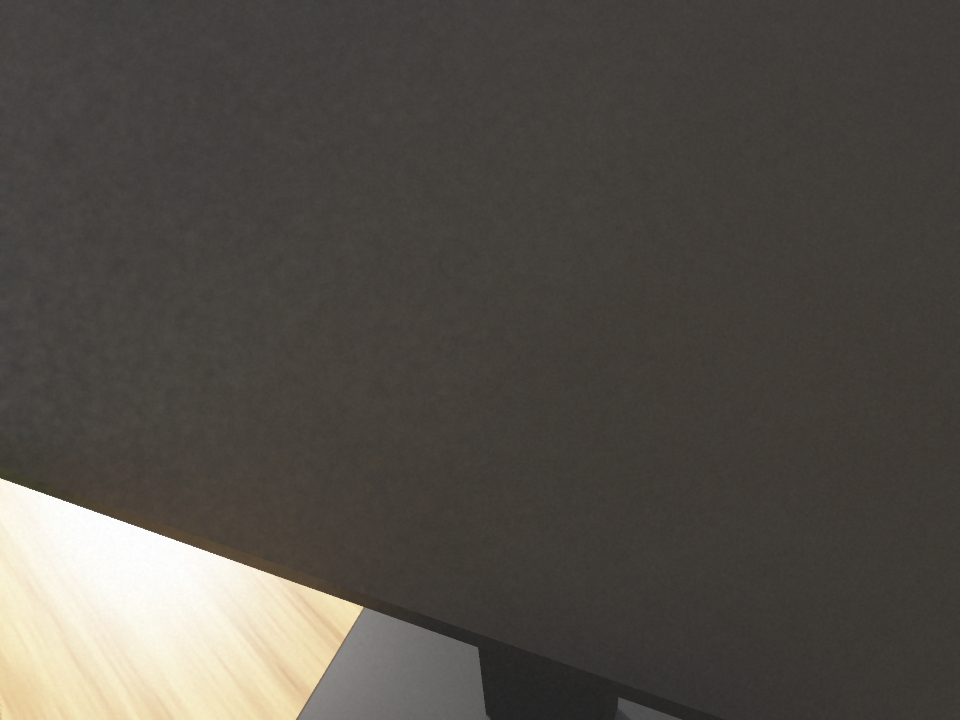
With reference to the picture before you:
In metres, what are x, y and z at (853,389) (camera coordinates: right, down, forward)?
(0.083, 0.007, 0.182)

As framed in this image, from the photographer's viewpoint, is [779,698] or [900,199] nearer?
[900,199]

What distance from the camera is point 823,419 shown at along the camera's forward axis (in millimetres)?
191

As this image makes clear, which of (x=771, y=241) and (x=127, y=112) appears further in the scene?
(x=127, y=112)

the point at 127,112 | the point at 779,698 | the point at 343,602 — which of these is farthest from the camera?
the point at 343,602

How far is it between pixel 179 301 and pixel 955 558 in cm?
23.0

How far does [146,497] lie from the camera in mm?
358

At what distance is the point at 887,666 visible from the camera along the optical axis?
0.234 m

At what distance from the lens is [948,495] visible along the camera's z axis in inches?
7.47

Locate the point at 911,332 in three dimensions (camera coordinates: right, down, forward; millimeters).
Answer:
(88, -6, 169)

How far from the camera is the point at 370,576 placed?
12.66 inches

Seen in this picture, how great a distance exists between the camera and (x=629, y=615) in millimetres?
269

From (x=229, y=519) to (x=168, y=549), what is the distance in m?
0.164

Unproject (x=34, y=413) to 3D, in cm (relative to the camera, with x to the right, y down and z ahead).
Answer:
(-19.0, 2.3, 35.1)

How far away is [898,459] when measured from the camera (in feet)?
0.620

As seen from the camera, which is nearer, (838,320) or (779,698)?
(838,320)

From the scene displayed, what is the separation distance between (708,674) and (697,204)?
17.2cm

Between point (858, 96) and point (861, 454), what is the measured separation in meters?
0.086

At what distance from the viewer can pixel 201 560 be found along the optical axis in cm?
47.0

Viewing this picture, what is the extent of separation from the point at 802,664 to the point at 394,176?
187 millimetres

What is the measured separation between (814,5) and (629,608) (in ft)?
0.621

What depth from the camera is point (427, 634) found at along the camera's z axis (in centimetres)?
41.2

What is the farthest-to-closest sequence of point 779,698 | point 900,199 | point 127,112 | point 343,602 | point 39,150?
point 343,602
point 779,698
point 39,150
point 127,112
point 900,199
